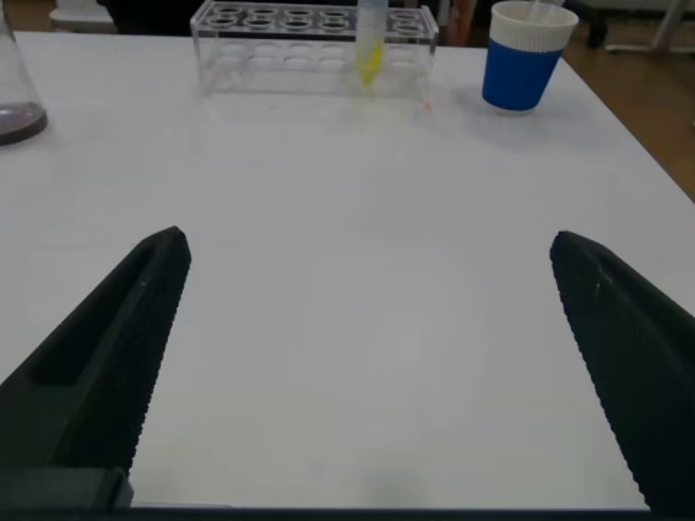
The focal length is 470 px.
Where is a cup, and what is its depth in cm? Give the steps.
Location: (530, 26)
Opposite edges: (488, 53), (556, 62)
Size in pixels = √((556 - 488)² + (62 - 53)²) = 69 px
Real size ≈ 6.3 cm
Depth = focal length × real size / size in pixels = 470 × 6.3 / 69 = 42.9 cm
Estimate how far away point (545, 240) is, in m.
0.342
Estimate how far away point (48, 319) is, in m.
0.278
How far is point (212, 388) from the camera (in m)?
0.248
